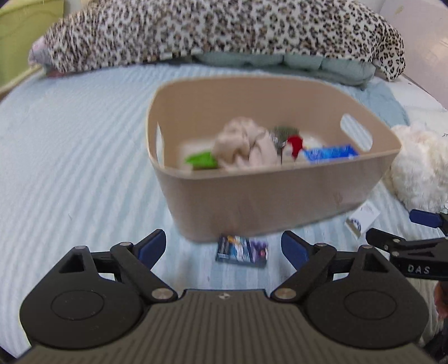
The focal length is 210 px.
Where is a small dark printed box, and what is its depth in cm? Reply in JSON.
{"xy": [242, 251], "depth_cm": 19.6}
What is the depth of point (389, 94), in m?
0.524
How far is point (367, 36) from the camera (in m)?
0.448
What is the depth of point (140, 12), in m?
0.467
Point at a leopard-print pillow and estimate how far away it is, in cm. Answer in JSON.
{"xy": [218, 31], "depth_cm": 50.9}
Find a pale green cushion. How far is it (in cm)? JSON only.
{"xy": [280, 63], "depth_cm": 67.0}
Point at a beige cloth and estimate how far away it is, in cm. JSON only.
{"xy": [244, 145], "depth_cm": 24.7}
